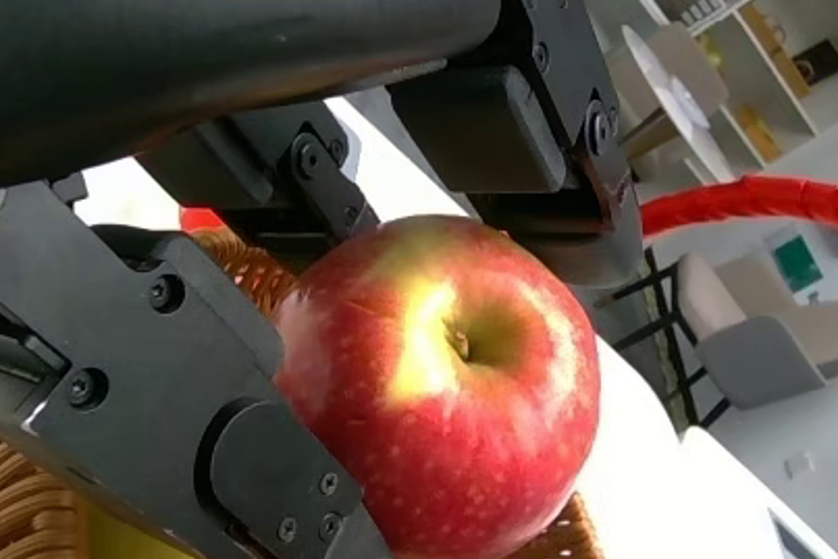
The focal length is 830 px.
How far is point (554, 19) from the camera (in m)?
0.134
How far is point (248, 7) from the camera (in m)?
0.069
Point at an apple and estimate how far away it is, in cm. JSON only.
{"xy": [446, 416], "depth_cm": 13.4}
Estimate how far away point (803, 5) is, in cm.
388.8
